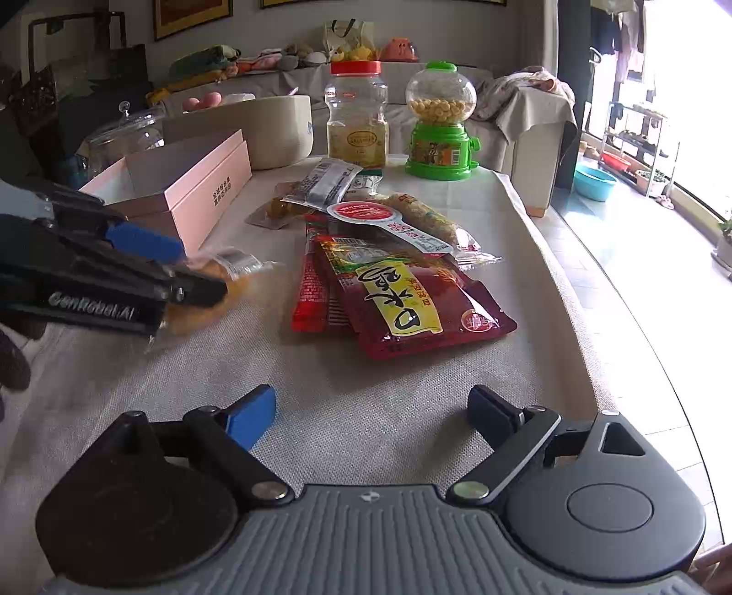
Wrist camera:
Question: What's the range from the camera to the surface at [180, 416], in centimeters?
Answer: About 14.8 cm.

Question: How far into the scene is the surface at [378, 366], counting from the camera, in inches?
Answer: About 6.9 in.

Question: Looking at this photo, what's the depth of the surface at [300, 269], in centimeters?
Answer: About 24.6 cm.

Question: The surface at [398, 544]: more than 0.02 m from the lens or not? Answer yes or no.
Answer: Yes.

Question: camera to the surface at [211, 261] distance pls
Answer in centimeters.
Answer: About 19.3 cm.

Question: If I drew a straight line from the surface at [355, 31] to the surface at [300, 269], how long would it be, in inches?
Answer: About 83.3 in.

